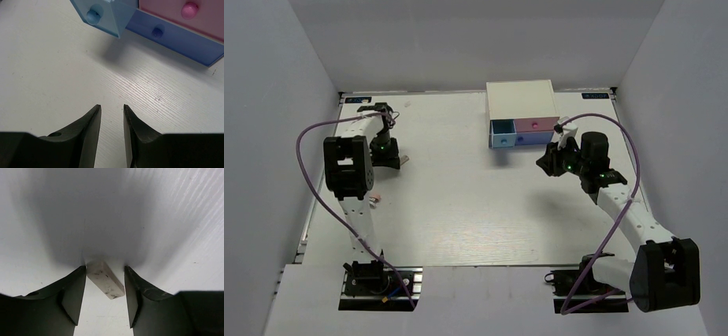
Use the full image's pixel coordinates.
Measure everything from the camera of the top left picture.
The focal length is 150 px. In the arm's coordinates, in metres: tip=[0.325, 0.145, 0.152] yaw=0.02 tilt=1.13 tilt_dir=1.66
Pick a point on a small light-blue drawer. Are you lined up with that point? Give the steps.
Small light-blue drawer: pixel (106, 14)
Where the gripper would land if lowered straight down: (126, 117)
Error right in the image ~ -0.010 m
Error up in the image ~ 0.120 m
Image right, in the arm's axes = (cos(yaw), sin(yaw)) = (cos(0.02), sin(0.02)) = (1.000, 0.020)
Image up, in the arm's axes = (-sin(yaw), cos(yaw)) = (-0.020, 1.000)
Move = error right * image right + error up * image up = -0.010 * (1.000, 0.020) + 0.120 * (-0.020, 1.000) = (-0.012, 0.120) m
Target = tip + move = (0.325, 0.145) + (-0.012, 0.120) = (0.313, 0.265) m
Length of the move = sqrt((-0.012)**2 + 0.120**2) = 0.121 m
Lined up (within 0.02 m)? 0.121 >= 0.02, so no
